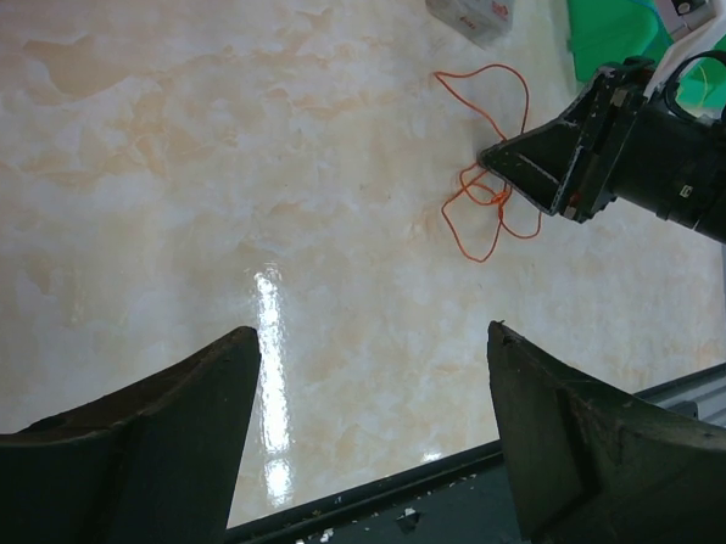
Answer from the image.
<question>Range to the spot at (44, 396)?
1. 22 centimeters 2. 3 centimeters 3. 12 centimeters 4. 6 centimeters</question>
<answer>1</answer>
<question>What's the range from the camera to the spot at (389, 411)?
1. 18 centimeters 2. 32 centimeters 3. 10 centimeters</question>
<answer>2</answer>
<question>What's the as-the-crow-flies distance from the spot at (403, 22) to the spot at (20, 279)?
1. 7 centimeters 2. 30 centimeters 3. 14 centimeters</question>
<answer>2</answer>
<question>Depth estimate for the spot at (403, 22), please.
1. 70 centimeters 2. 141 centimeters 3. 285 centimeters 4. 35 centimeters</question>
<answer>4</answer>
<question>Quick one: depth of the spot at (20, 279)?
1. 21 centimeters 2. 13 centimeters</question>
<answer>1</answer>
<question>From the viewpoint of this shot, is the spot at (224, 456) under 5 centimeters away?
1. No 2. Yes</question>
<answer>1</answer>
